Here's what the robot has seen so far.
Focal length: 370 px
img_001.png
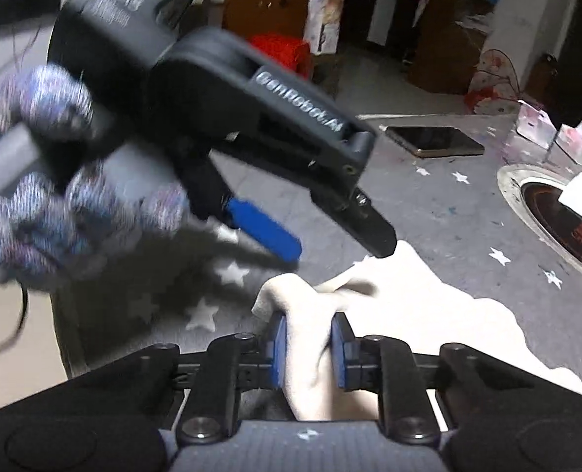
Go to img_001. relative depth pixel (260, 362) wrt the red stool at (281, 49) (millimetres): -1728
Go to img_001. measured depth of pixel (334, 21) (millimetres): 2010
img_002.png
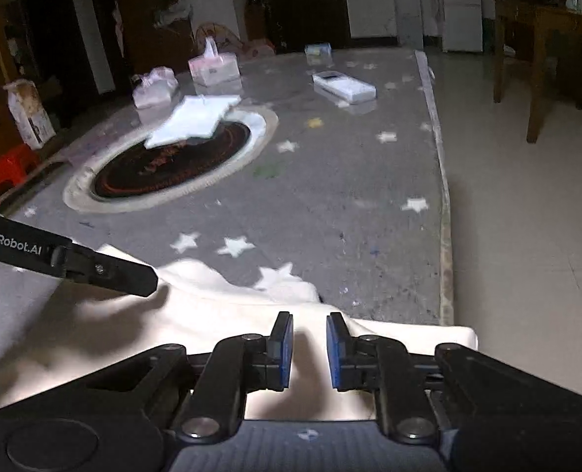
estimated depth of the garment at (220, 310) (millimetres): 186
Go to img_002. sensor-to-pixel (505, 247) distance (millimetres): 1148
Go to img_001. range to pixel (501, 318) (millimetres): 226
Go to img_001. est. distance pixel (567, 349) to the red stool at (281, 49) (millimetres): 1965
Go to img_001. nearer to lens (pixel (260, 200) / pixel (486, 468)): pixel (486, 468)
